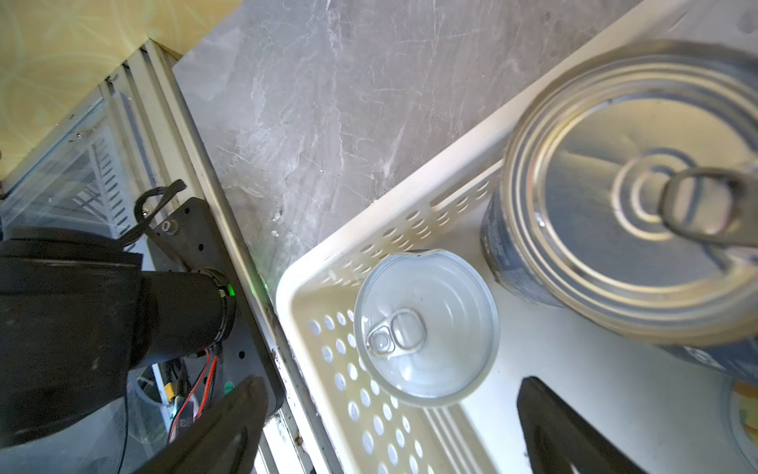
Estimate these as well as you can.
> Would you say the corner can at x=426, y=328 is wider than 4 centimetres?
yes
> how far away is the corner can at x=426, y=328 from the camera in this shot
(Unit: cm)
13.9 centimetres
